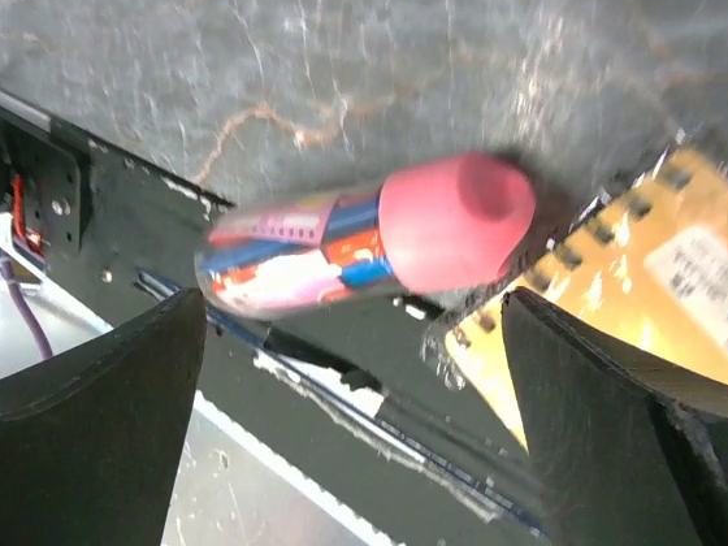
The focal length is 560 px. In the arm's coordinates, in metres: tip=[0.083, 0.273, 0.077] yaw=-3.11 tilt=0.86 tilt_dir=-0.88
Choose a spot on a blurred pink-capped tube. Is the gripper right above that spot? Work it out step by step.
Blurred pink-capped tube: pixel (371, 238)
Going straight down, the gripper lands at: (415, 268)
Error right in the image ≈ -0.016 m
Error up in the image ≈ 0.008 m
Image right, in the arm's axes = (cos(yaw), sin(yaw)) = (cos(-3.11), sin(-3.11)) = (-1.000, -0.032)
Image up, in the arm's axes = (-sin(yaw), cos(yaw)) = (0.032, -1.000)
Move = error right × image right + error up × image up = -0.016 × (-1.000, -0.032) + 0.008 × (0.032, -1.000) = (0.016, -0.007) m
Goal = tip + move = (0.083, 0.273) + (0.016, -0.007) = (0.099, 0.266) m
Distance to move = √(0.016² + (-0.007)²) = 0.017 m
Lined up (within 0.02 m)? 0.017 < 0.02, so yes
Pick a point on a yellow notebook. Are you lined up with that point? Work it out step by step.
Yellow notebook: pixel (696, 299)
Going straight down, the gripper lands at: (415, 268)
Error right in the image ≈ 0.074 m
Error up in the image ≈ -0.004 m
Image right, in the arm's axes = (cos(yaw), sin(yaw)) = (cos(-3.11), sin(-3.11)) = (-1.000, -0.032)
Image up, in the arm's axes = (-sin(yaw), cos(yaw)) = (0.032, -1.000)
Move = error right × image right + error up × image up = 0.074 × (-1.000, -0.032) + (-0.004) × (0.032, -1.000) = (-0.074, 0.002) m
Goal = tip + move = (0.083, 0.273) + (-0.074, 0.002) = (0.009, 0.275) m
Distance to move = √((-0.074)² + 0.002²) = 0.074 m
Lined up (within 0.02 m)? 0.074 ≥ 0.02, so no
